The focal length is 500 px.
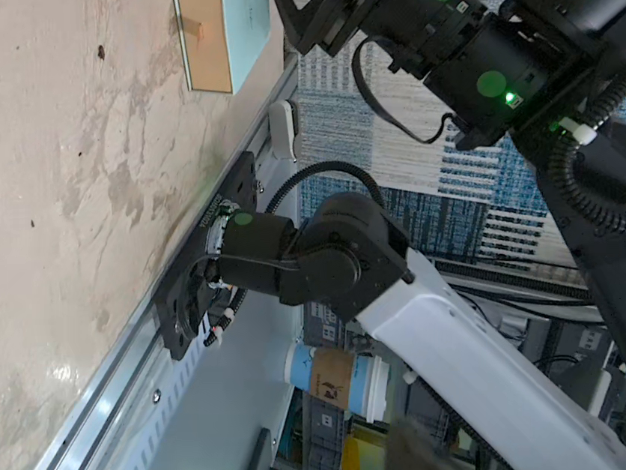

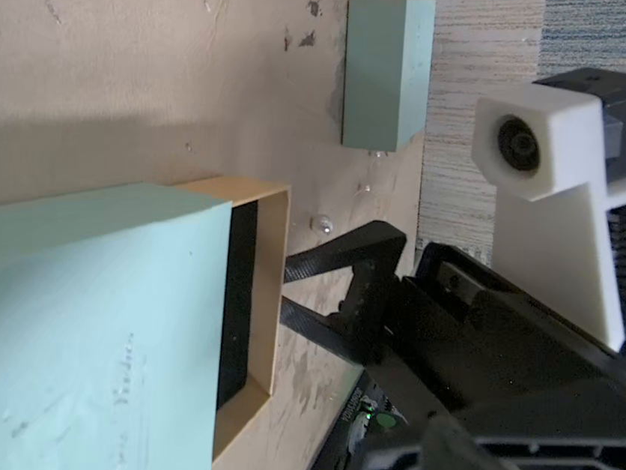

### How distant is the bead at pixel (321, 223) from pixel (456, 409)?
12.5 cm.

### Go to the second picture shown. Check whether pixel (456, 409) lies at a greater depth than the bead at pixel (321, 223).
No.

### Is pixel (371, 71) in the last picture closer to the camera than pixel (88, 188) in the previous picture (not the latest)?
No.

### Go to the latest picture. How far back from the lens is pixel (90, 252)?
9.8 cm.

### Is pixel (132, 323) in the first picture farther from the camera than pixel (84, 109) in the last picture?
Yes.

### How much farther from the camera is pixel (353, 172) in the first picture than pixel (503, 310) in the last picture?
46.3 cm.

